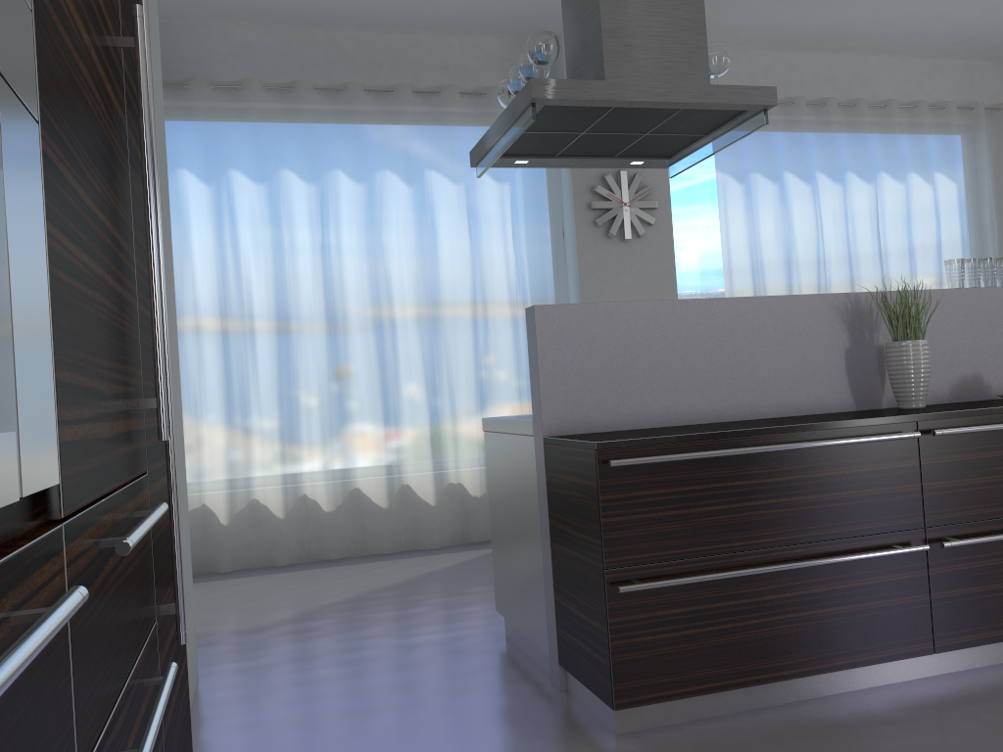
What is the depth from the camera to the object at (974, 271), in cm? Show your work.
Edge pixels: (972, 258), (972, 287)
True size across the view ≈ 11.8 cm
Size in pixels = 287 - 258 = 29 px
Focal length ≈ 870 px
Depth = focal length × true size / size in pixels = 870 × 11.8 / 29 = 354.0 cm
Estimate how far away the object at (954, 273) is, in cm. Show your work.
Edge pixels: (955, 258), (955, 288)
True size across the view ≈ 11.8 cm
Size in pixels = 288 - 258 = 30 px
Depth = focal length × true size / size in pixels = 870 × 11.8 / 30 = 342.2 cm
